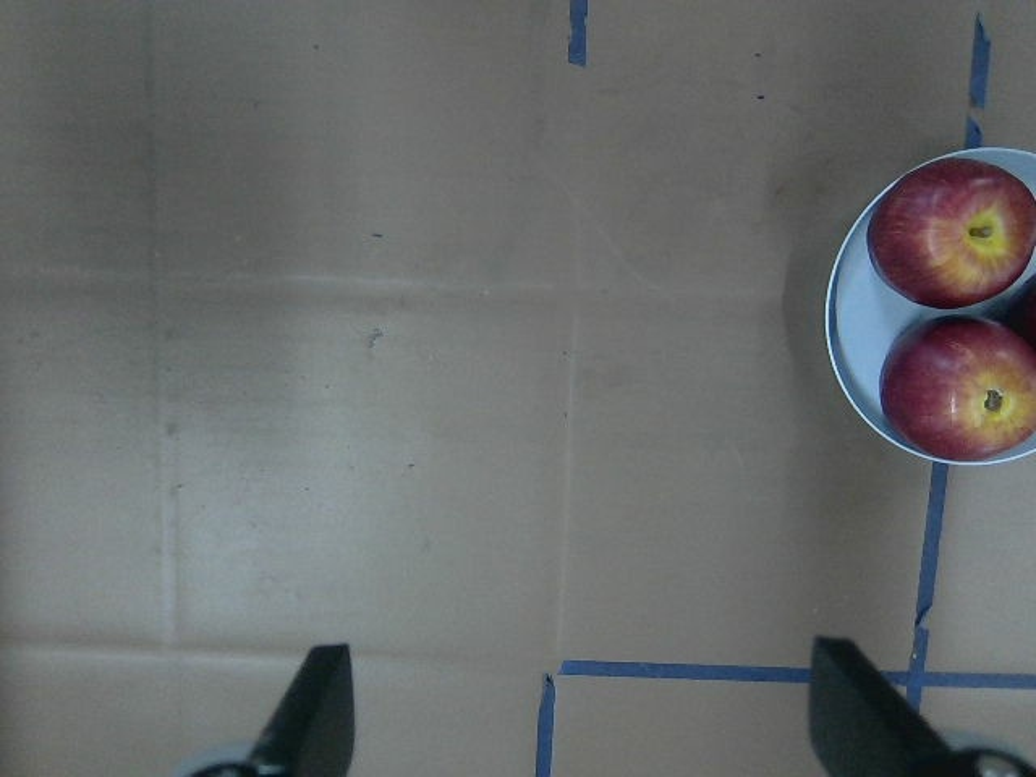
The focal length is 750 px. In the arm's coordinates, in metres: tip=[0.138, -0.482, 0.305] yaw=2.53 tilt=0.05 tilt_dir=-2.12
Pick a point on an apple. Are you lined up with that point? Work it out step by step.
Apple: pixel (951, 233)
Going straight down, the gripper lands at: (544, 453)
Gap right in the image ≈ 0.206 m
Gap up in the image ≈ 0.117 m
Image right, in the arm's axes = (cos(yaw), sin(yaw)) = (cos(2.53), sin(2.53)) = (-0.819, 0.574)
Image up, in the arm's axes = (-sin(yaw), cos(yaw)) = (-0.574, -0.819)
Move = gap right · image right + gap up · image up = 0.206 · (-0.819, 0.574) + 0.117 · (-0.574, -0.819) = (-0.236, 0.022) m
Target = tip + move = (0.138, -0.482) + (-0.236, 0.022) = (-0.098, -0.460) m
Distance to move = √((-0.236)² + 0.022²) = 0.237 m
Lined up (within 0.02 m)? 0.237 ≥ 0.02, so no
